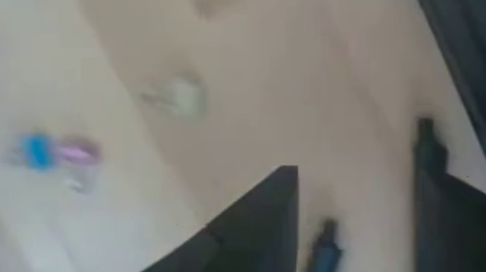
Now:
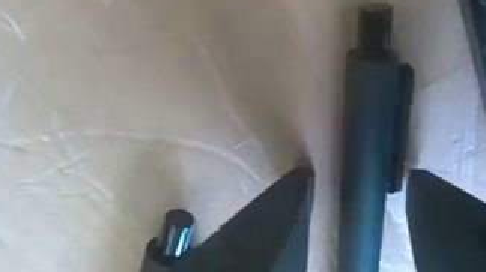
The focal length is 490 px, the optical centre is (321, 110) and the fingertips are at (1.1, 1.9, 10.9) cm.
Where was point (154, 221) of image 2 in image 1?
[319, 225]
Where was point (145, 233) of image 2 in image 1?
[314, 231]
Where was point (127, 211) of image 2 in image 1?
[307, 220]
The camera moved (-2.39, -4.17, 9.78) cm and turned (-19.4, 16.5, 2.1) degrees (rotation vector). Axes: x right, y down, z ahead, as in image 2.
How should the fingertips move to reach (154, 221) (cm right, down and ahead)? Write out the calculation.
Match in image 1: (319, 225)
Lens distortion: small
Without the rotation = (319, 225) rotated by (19.4, -16.5, -2.1) degrees = (175, 60)
Parallax in y = 60 - 221 = -161 px
Pixels from centre = 60 - 110 = -50 px
Depth = (focal length · move down - pixels from centre · move ahead) / parallax = (490 · (-4.17) - (-50) · 9.78) / (-161) = (-2043.3 - (-489)) / (-161) = -1554.3 / (-161) = 9.7 cm
Right of the camera = (x - centre x) · depth / focal length = (154 - 321) · 9.7 / 490 = -3.3 cm
Down from the camera = (y - centre y) · depth / focal length = (221 - 110) · 9.7 / 490 = 2.2 cm
From the fingertips = (right, down, depth) - fingertips = (-3.3, 2.2, 9.7) - (1.1, 1.9, 10.9) = (-4.4, 0.3, -1.2) cm
Between the fingers? maybe
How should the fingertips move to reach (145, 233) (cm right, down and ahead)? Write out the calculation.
Match in image 1: (314, 231)
Lens distortion: small
Without the rotation = (314, 231) rotated by (19.4, -16.5, -2.1) degrees = (170, 66)
Parallax in y = 66 - 233 = -167 px
Pixels from centre = 66 - 110 = -44 px
Depth = (focal length · move down - pixels from centre · move ahead) / parallax = (490 · (-4.17) - (-44) · 9.78) / (-167) = (-2043.3 - (-430.32)) / (-167) = -1612.98 / (-167) = 9.7 cm
Right of the camera = (x - centre x) · depth / focal length = (145 - 321) · 9.7 / 490 = -3.5 cm
Down from the camera = (y - centre y) · depth / focal length = (233 - 110) · 9.7 / 490 = 2.4 cm
From the fingertips = (right, down, depth) - fingertips = (-3.5, 2.4, 9.7) - (1.1, 1.9, 10.9) = (-4.6, 0.5, -1.2) cm
Between the fingers? maybe
